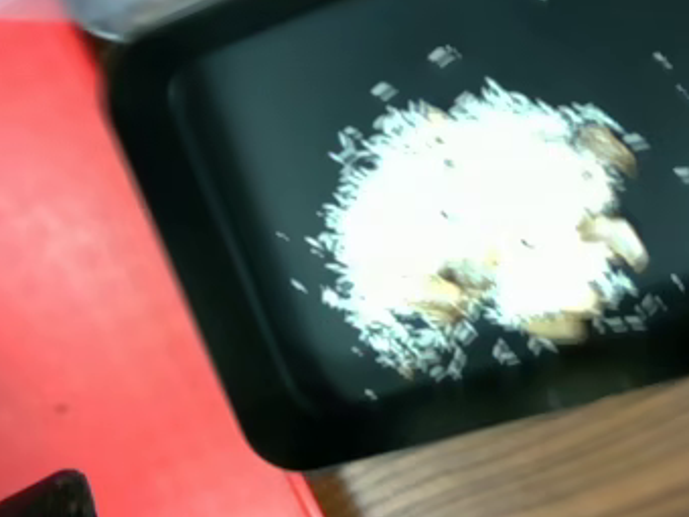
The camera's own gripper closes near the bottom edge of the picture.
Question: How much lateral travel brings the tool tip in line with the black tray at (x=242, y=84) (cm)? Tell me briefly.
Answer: Around 7.1 cm to the left.

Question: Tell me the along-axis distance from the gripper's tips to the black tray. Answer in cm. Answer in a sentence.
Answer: That'd be 20.8 cm.

